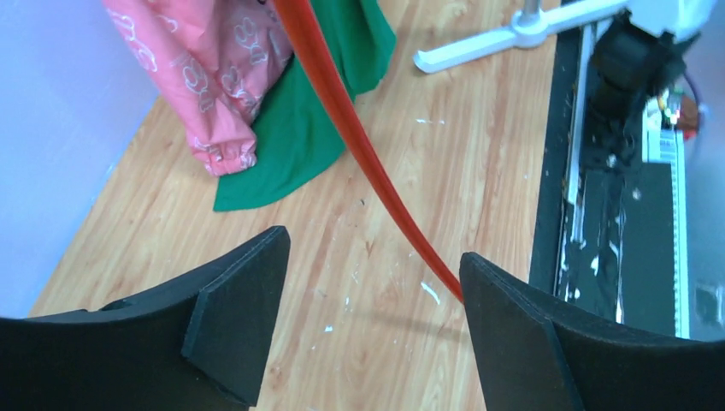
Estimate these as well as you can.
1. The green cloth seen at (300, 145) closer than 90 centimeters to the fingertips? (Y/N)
Y
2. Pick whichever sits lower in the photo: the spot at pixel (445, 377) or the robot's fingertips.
the spot at pixel (445, 377)
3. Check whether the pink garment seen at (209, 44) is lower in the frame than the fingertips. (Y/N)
N
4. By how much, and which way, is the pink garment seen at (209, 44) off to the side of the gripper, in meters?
left by 0.211 meters
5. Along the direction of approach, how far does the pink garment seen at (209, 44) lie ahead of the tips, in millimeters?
about 378 millimeters
